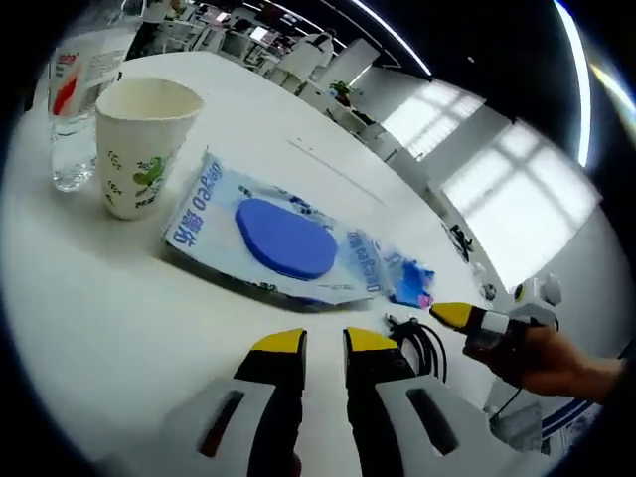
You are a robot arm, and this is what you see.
How long would a straight line from the surface at column 422, row 90 to the surface at column 483, row 169 be?
1) 5.5 m 2) 2.7 m

2

How long would a straight line from the surface at column 405, row 96 to the surface at column 446, row 146 be?
1) 2.1 m 2) 1.1 m

1

How long would a straight line from the surface at column 453, row 202 to the surface at column 484, row 151 be?
1) 1.0 m 2) 0.7 m 3) 0.3 m 4) 0.4 m

1

Depth comparison between the surface at column 344, row 88 and the surface at column 483, row 169: which is farther?
1) the surface at column 344, row 88 2) the surface at column 483, row 169

1

How far does the surface at column 405, row 96 lie from the point of view of this shot?
1) 3.8 m 2) 7.1 m 3) 13.1 m 4) 2.1 m

1

